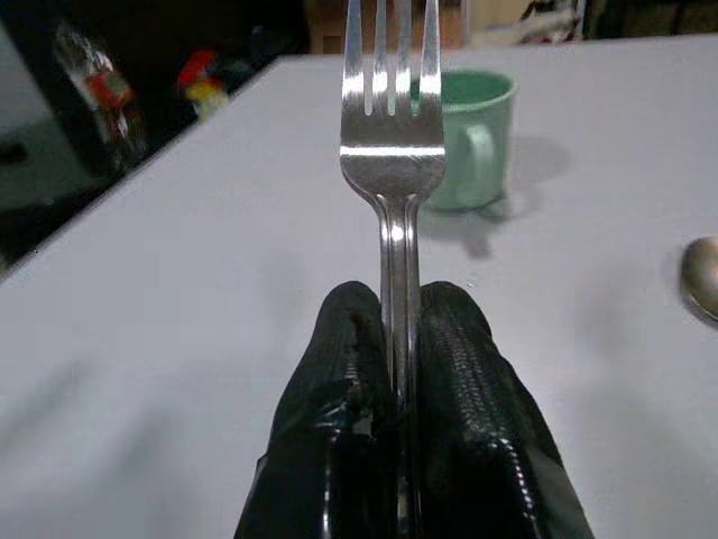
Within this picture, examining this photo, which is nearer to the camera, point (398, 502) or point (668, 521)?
point (398, 502)

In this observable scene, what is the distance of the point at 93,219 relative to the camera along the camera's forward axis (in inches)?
15.04

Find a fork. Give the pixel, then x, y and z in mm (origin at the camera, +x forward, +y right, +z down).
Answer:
(392, 147), at (115, 8, -29)

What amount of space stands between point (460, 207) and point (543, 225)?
5.6 centimetres

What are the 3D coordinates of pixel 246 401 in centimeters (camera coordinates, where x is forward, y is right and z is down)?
(22.3, -5.5, 6.7)

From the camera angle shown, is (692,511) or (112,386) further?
(112,386)

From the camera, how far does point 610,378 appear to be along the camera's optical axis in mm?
211

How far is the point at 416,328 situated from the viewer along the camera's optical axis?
0.276 ft

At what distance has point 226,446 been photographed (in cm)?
20.7

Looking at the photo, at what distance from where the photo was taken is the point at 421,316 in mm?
86

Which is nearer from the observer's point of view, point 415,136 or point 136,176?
point 415,136

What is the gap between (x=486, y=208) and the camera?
0.324 m

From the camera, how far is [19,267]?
340 mm

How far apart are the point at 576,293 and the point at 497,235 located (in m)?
0.067

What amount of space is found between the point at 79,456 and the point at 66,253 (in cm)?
18.9

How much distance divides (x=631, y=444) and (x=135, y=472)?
21.4 centimetres

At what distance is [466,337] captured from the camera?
7.2cm

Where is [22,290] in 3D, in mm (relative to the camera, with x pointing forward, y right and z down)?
(318, -234, 18)
